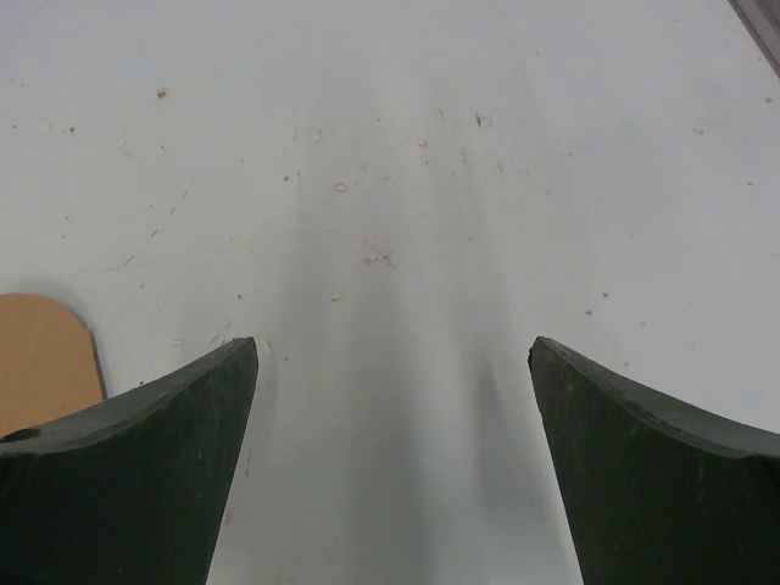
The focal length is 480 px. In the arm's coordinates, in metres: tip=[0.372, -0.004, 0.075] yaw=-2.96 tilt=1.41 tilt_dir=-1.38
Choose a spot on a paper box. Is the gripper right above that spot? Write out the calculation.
Paper box: pixel (43, 360)
Going straight down, the gripper lands at: (406, 406)
Error right in the picture ~ -0.172 m
Error up in the picture ~ 0.026 m
Picture right, in the arm's axes = (cos(yaw), sin(yaw)) = (cos(-2.96), sin(-2.96)) = (-0.984, -0.181)
Picture up, in the arm's axes = (-sin(yaw), cos(yaw)) = (0.181, -0.984)
Move = error right * picture right + error up * picture up = -0.172 * (-0.984, -0.181) + 0.026 * (0.181, -0.984) = (0.174, 0.006) m
Goal = tip + move = (0.372, -0.004) + (0.174, 0.006) = (0.546, 0.002) m
Distance to move = sqrt(0.174**2 + 0.006**2) = 0.174 m
Lined up (within 0.02 m)? 0.174 >= 0.02, so no
